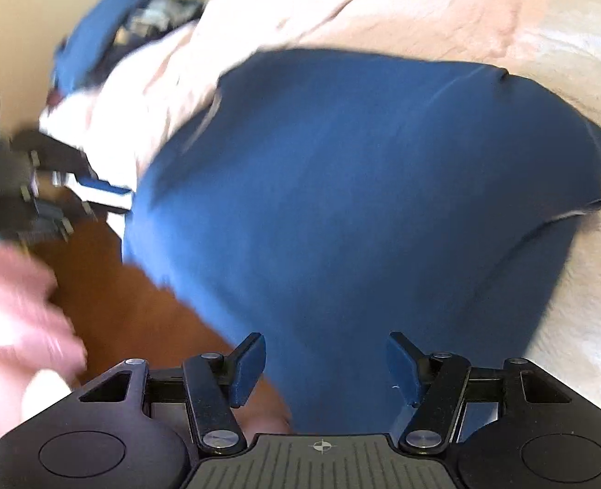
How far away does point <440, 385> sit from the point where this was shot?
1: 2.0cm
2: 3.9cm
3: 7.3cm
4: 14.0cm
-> 3
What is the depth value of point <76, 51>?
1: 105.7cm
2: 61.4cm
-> 2
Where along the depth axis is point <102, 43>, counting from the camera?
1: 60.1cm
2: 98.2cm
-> 1
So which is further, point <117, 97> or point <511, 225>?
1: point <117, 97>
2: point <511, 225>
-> 1
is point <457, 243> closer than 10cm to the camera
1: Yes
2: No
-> 2
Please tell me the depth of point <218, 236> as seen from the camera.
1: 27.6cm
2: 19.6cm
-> 1
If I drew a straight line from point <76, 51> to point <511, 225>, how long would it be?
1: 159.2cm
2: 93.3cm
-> 2
